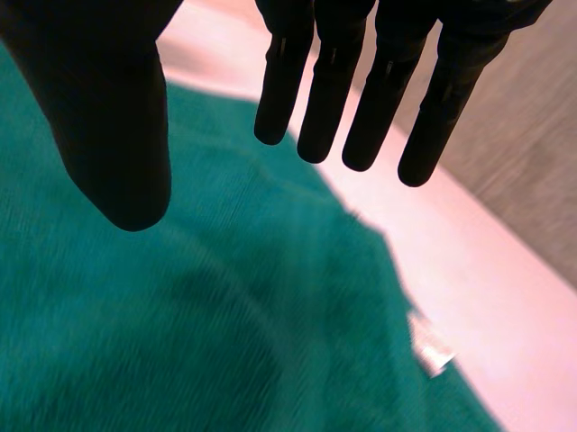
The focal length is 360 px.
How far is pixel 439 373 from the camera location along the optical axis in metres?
0.253

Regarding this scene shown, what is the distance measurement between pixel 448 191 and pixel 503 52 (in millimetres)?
235

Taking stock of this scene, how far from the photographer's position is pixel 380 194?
436mm

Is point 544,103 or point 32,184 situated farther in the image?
point 544,103

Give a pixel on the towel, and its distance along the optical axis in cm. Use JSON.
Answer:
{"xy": [224, 315], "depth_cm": 20.9}

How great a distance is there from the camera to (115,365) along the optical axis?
6.69 inches

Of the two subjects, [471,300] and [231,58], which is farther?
[231,58]

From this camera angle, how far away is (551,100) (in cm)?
50.7

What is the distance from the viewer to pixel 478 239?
47.0 centimetres

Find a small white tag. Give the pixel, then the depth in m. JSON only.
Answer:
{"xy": [432, 346], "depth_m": 0.268}

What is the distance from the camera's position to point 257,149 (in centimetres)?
35.7

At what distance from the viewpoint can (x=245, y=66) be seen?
540 millimetres

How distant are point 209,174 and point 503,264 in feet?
1.278

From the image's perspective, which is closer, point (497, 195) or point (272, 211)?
point (272, 211)

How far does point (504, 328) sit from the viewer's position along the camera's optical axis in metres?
0.352

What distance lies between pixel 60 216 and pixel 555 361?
1.491 ft

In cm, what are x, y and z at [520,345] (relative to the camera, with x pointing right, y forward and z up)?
(23.1, 34.5, -13.0)

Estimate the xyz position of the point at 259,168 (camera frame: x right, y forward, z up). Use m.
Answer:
(-0.024, 0.326, 0.041)

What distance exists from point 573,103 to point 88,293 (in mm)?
619
